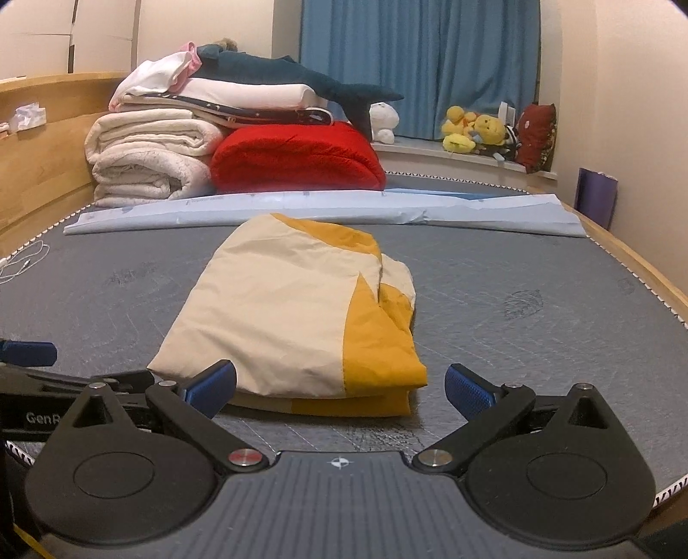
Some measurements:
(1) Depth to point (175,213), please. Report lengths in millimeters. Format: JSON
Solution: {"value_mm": 860}
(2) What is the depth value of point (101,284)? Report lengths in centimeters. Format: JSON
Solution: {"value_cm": 55.4}
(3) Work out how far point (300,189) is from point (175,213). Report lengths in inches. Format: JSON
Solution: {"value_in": 16.0}
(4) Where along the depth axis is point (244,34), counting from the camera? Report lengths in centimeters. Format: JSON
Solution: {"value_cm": 116.2}
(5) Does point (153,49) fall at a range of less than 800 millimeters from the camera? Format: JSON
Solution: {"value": false}
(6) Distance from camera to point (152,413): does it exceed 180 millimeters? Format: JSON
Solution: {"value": false}
